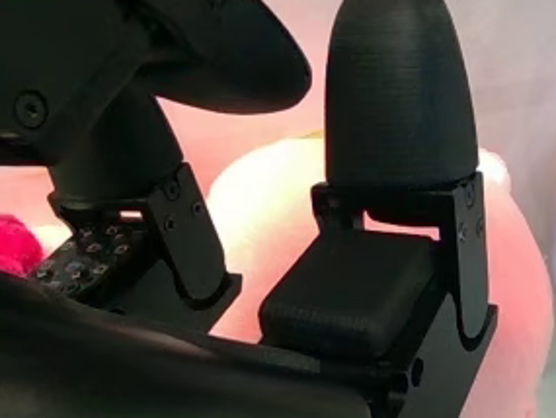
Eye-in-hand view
What distance is pixel (547, 34) from the camera at? 261 millimeters
What distance is pixel (186, 122) from the camera at? 254 millimeters
What distance is pixel (12, 250) from the camera at? 265 millimeters
What distance is pixel (317, 14) from the camera at? 240 millimeters
